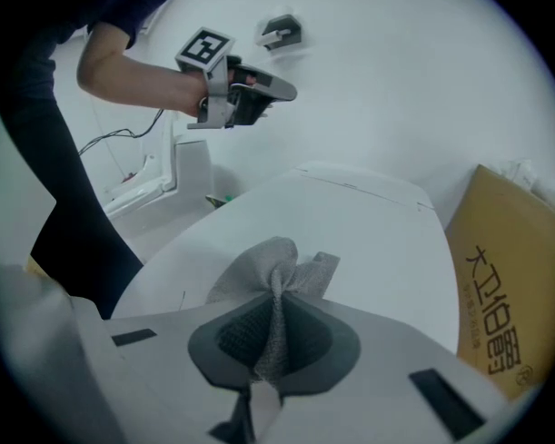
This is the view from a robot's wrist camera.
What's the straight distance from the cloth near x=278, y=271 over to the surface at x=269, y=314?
Straight line: 3.6 cm.
